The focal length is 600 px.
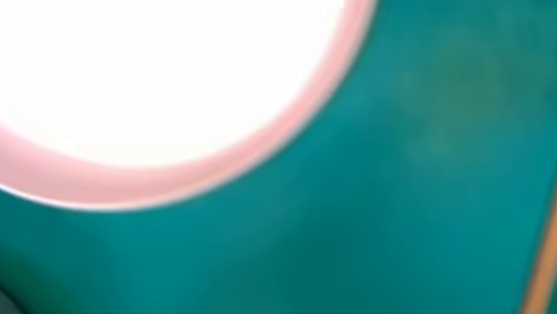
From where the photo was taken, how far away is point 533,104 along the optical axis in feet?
0.68

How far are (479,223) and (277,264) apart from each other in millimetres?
73

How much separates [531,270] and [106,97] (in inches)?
6.46

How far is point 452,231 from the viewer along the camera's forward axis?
8.26 inches

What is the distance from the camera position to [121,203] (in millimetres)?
203

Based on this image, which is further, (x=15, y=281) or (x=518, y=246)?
(x=15, y=281)

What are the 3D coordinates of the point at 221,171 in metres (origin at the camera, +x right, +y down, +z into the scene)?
(-0.018, 0.005, 0.200)

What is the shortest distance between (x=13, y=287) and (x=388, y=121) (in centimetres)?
15.0

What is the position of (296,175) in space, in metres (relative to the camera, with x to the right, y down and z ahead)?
(0.007, 0.006, 0.218)

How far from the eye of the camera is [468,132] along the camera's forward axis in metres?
0.21

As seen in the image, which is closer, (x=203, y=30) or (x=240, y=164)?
(x=240, y=164)

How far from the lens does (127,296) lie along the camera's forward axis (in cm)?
22.6

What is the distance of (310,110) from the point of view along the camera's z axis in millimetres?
199

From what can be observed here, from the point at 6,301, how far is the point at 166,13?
4.68 inches

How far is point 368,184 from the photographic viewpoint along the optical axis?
21.4 cm

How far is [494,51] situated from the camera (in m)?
0.21

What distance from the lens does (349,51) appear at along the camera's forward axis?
0.20m

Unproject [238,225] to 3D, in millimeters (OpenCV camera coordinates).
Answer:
(-14, 24, 221)

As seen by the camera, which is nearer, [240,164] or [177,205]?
[240,164]

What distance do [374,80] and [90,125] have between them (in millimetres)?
104

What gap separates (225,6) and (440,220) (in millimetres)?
109
